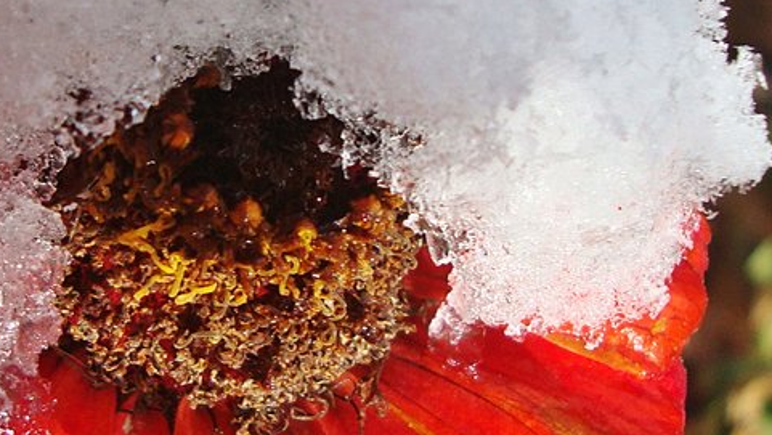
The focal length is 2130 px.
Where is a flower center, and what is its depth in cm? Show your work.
Pixel: (231, 257)
Edges: (92, 148), (373, 366)
Size in pixels = √((373 − 92)² + (366 − 148)²) = 356 px
True size ≈ 2.3 cm
Depth = focal length × true size ÷ size in pixels = 2130 × 2.3 ÷ 356 = 13.8 cm
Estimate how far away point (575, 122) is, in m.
0.128
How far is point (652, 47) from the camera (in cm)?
12.8
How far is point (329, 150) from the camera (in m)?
0.135
